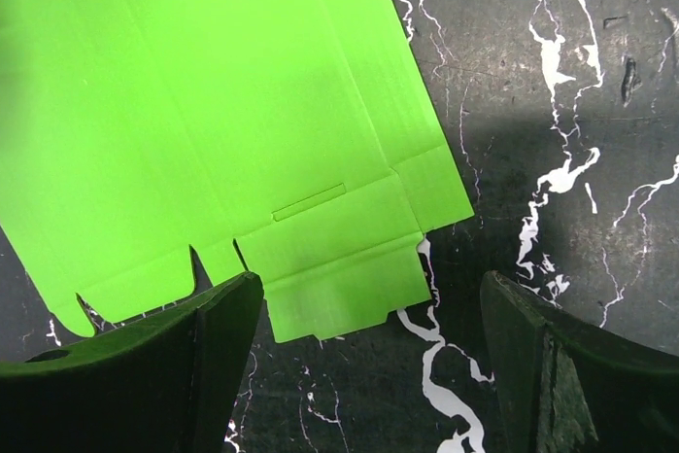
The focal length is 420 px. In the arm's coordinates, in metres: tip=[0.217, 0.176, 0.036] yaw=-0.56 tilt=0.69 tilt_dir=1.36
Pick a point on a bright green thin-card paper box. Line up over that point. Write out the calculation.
Bright green thin-card paper box: at (205, 121)
Going straight down, the gripper lands at: (385, 263)
Offset right in the image ≈ -0.077 m
Offset up in the image ≈ 0.057 m
Image right, in the arm's axes = (cos(yaw), sin(yaw)) = (cos(-0.56), sin(-0.56)) = (0.847, -0.531)
Image up, in the arm's axes = (-sin(yaw), cos(yaw)) = (0.531, 0.847)
Move = offset right × image right + offset up × image up = -0.077 × (0.847, -0.531) + 0.057 × (0.531, 0.847) = (-0.035, 0.089) m
New position = tip + move = (0.217, 0.176) + (-0.035, 0.089) = (0.182, 0.265) m
Distance to move = √((-0.035)² + 0.089²) = 0.096 m
Lined up before the move (within 0.02 m)? 0.096 ≥ 0.02, so no
